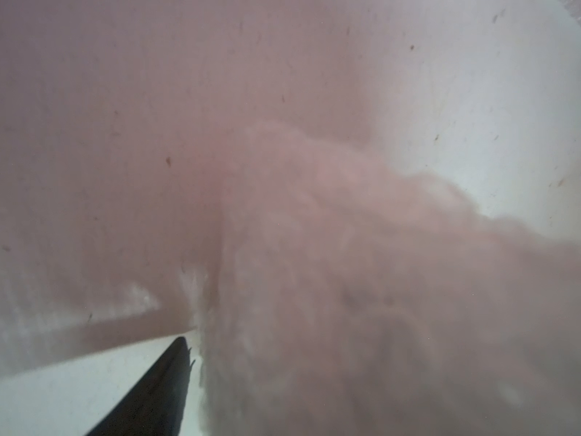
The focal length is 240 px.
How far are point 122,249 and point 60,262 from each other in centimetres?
1.7

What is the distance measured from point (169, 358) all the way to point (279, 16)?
0.107 meters

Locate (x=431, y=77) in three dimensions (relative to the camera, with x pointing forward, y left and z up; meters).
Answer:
(0.112, -0.061, 0.057)

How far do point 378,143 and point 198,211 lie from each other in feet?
0.265

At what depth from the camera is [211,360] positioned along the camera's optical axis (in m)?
0.105

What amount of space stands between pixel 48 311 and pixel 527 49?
23.6 centimetres

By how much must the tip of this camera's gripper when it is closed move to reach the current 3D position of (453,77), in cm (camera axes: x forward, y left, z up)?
(2.2, -8.3, 10.9)

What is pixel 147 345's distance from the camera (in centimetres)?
9.3

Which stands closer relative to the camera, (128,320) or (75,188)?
(75,188)

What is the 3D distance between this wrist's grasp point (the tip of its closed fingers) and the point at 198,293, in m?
0.035

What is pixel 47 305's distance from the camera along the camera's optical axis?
0.070 m

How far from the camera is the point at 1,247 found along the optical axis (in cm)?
5.9

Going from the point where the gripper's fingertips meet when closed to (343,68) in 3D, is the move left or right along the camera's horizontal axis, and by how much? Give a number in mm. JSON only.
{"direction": "right", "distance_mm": 28}

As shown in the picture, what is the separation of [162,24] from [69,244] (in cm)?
6.4

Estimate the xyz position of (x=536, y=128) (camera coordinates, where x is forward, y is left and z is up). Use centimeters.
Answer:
(17.0, -15.5, 5.4)

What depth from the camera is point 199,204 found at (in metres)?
0.082

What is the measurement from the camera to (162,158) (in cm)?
7.1

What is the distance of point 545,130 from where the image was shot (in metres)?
0.177

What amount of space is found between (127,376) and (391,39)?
161 mm

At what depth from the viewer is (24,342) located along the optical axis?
71mm

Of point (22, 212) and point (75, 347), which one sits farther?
point (75, 347)

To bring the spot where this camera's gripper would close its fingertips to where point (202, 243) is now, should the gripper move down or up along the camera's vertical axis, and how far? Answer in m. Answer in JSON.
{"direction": "up", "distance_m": 0.040}

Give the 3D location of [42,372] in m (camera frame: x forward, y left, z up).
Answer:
(0.077, 0.086, -0.050)

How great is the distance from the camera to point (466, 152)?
0.143 m
